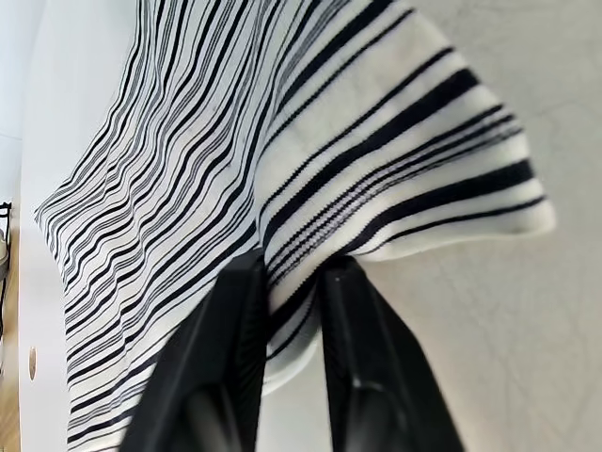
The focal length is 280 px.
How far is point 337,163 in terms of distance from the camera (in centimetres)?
7.6

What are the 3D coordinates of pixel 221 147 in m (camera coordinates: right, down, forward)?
(-0.040, -0.047, 0.143)

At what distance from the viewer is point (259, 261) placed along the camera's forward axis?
74 mm

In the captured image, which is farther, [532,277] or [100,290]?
[100,290]

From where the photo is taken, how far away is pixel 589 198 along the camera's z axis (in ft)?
0.226

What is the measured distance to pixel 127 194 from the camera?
20.1 centimetres

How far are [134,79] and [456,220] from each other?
9.48 inches

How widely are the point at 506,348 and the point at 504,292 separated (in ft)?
0.050

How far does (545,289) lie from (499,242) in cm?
1.6

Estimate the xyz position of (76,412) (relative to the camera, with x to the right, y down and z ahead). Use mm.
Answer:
(-172, 131, 215)

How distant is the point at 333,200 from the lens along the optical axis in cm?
7.7

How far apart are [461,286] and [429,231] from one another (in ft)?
0.060

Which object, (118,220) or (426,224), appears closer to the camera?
(426,224)

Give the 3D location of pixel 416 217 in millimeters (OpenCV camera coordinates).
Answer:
(31, -7, 76)

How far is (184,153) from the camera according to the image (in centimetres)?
16.2

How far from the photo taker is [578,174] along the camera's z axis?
7.0cm

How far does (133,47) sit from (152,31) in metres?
0.038

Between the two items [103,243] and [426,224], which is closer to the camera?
[426,224]

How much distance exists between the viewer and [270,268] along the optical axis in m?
0.078

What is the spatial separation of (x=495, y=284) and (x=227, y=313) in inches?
2.76

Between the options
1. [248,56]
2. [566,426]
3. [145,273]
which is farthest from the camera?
[145,273]

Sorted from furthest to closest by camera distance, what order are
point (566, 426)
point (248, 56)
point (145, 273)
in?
1. point (145, 273)
2. point (248, 56)
3. point (566, 426)

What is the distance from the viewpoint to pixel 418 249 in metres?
0.078
